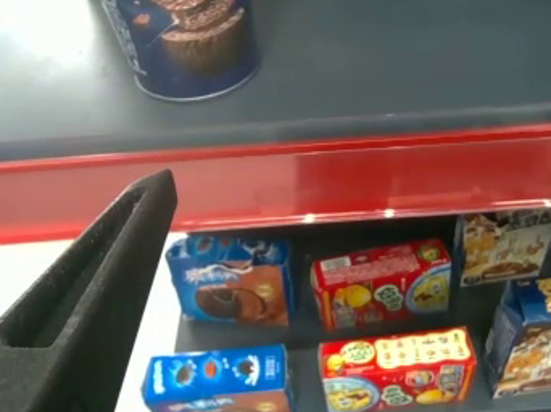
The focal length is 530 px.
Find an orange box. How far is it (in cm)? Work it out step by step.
Pixel: (408, 369)
Opposite edges: (323, 379), (475, 362)
Size in pixels = √((475 - 323)² + (379 - 362)²) = 153 px
Actual size ≈ 14.6 cm
Depth = focal length × actual size / size in pixels = 530 × 14.6 / 153 = 50.6 cm
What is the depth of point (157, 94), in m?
0.25
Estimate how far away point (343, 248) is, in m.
0.58
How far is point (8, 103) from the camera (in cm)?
25.1
